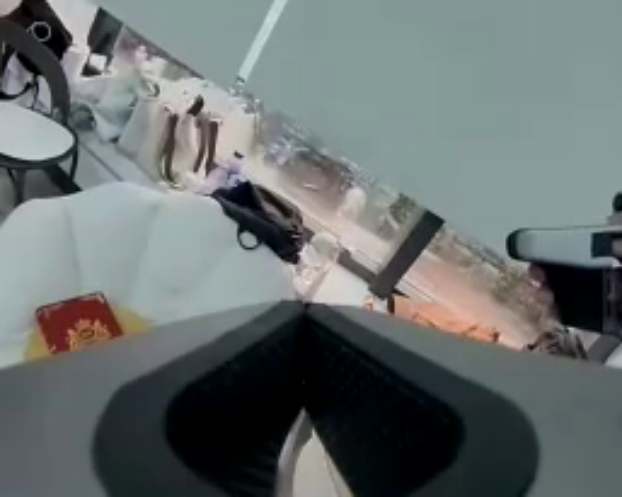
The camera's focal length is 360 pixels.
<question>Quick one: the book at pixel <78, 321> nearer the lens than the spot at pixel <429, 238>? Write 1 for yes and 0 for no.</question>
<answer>1</answer>
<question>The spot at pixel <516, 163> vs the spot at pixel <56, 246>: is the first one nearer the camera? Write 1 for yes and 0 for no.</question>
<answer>0</answer>
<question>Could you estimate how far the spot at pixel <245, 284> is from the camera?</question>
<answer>97.8 cm.</answer>
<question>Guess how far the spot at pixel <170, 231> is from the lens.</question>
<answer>97.9 cm.</answer>
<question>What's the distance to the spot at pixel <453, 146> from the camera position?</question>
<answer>106.4 cm.</answer>
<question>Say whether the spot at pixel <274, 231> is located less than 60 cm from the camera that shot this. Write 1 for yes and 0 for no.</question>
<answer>0</answer>
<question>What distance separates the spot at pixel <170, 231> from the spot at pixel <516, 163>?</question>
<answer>104.3 cm.</answer>
